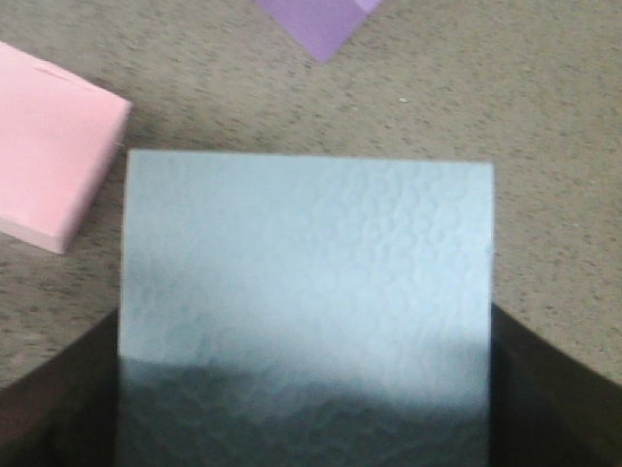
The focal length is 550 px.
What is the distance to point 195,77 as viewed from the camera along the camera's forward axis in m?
0.290

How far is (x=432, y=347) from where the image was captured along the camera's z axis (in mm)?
92

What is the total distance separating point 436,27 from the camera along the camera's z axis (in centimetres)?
35.8

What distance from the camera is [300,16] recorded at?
29.7 centimetres

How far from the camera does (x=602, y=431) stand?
0.068 m

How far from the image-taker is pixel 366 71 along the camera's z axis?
0.332 m

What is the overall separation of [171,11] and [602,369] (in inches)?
13.33

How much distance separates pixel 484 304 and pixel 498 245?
0.270 metres

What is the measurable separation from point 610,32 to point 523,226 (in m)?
0.186

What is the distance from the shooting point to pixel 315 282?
90 millimetres

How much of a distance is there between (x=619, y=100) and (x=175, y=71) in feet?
1.064

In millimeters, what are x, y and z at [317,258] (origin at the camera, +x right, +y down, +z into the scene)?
(1, 4, 90)

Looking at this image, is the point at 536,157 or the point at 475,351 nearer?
the point at 475,351

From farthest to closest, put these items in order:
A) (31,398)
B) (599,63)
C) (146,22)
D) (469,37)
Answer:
1. (599,63)
2. (469,37)
3. (146,22)
4. (31,398)

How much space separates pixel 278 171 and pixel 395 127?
256mm

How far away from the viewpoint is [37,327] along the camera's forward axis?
24.6 cm

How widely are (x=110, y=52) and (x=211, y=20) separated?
5.9 cm

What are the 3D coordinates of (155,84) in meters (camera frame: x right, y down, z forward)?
(-0.081, -0.077, 0.281)

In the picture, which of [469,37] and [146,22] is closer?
[146,22]

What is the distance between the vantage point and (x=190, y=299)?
90 mm

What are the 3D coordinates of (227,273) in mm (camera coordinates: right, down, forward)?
(-13, 6, 90)

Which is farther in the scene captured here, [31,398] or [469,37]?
[469,37]

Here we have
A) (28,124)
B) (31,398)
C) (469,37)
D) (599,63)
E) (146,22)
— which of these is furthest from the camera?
(599,63)
